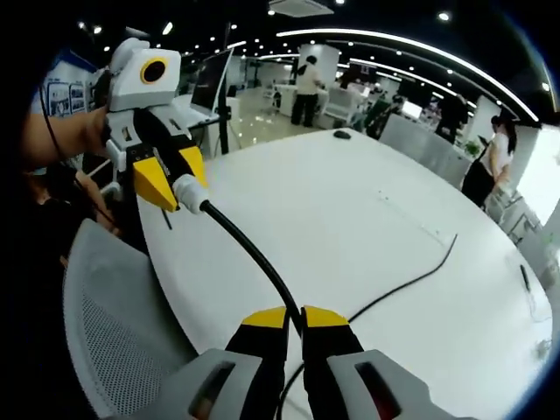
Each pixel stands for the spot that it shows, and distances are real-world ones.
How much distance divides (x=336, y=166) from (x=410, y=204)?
0.290m

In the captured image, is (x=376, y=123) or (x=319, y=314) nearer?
(x=319, y=314)

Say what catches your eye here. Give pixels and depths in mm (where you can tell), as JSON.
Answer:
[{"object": "cable", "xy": [254, 249]}, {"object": "gland", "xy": [189, 194], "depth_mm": 108}]

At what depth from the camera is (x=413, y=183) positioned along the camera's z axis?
629 mm

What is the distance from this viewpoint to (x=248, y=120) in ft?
11.561

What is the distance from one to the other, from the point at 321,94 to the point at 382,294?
352.7 centimetres

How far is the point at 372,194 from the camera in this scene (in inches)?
20.50

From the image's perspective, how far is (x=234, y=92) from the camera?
424.9 cm

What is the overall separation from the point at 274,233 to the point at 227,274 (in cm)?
12.8

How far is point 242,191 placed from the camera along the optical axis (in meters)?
0.468

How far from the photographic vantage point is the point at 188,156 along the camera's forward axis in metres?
0.136

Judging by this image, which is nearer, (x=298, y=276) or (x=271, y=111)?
(x=298, y=276)

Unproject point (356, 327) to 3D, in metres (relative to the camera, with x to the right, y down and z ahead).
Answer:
(0.110, 0.176, 0.244)

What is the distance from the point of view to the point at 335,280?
309 millimetres

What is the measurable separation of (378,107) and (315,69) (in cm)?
138.3

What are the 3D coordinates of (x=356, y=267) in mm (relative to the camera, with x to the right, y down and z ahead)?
(133, 96, 332)

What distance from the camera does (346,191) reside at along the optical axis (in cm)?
51.5

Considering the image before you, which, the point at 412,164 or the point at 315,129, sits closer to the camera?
the point at 412,164
